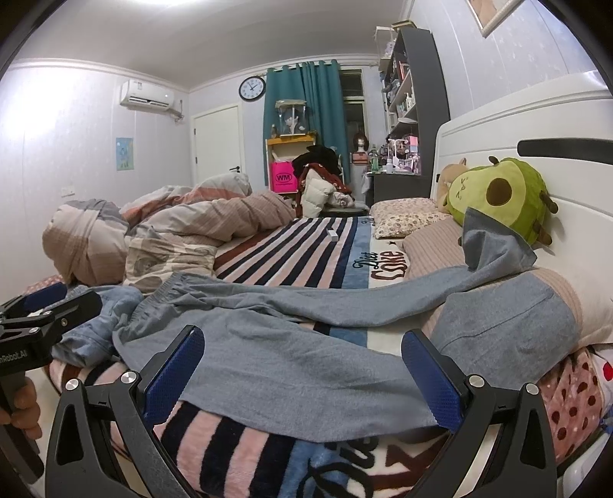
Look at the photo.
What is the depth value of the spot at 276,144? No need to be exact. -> 282 cm
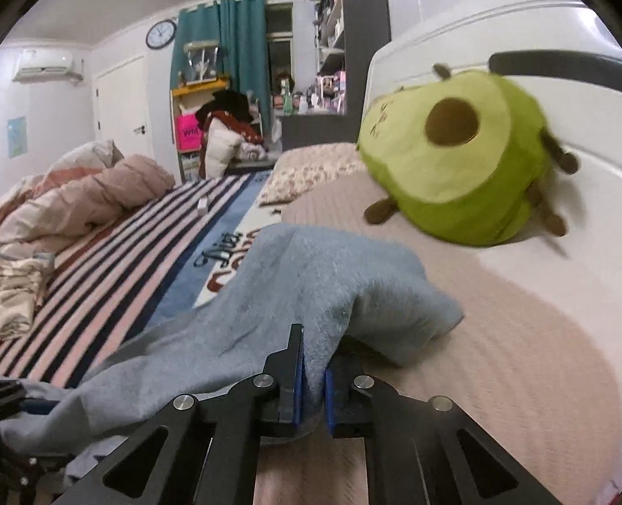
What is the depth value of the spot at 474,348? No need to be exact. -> 14 cm
